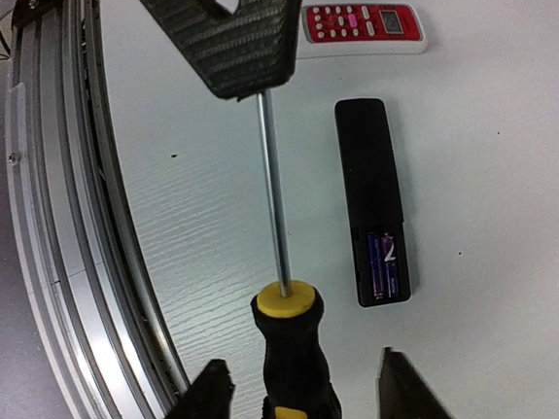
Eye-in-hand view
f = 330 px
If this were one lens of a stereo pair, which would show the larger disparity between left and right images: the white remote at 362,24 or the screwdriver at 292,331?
the screwdriver
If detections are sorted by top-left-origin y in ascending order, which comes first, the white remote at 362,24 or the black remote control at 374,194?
the white remote
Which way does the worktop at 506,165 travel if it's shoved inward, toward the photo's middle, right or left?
left
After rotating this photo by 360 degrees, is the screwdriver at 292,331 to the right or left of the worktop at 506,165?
left
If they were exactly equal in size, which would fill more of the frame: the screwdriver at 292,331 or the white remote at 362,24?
the screwdriver
